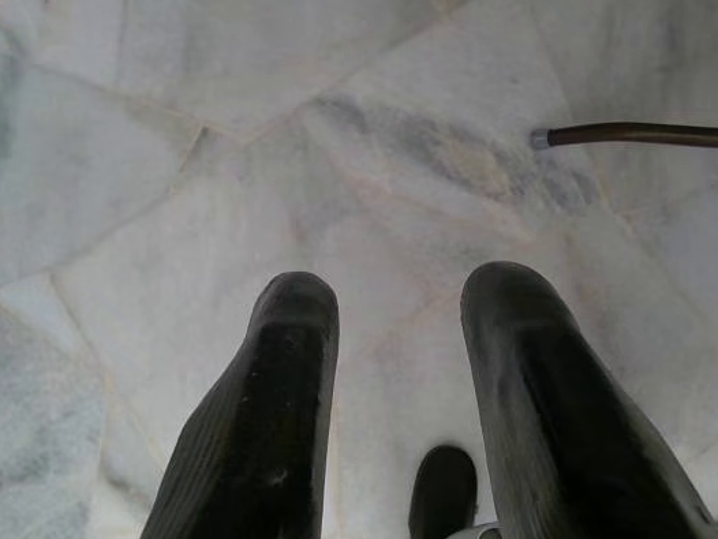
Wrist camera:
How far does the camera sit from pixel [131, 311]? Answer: approximately 27.5 inches
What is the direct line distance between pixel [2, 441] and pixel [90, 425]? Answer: approximately 4.3 inches
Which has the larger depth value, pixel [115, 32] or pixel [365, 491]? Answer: pixel [115, 32]
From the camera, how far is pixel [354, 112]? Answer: approximately 28.6 inches
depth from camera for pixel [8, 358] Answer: approximately 27.4 inches
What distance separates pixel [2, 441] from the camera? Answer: approximately 26.7 inches
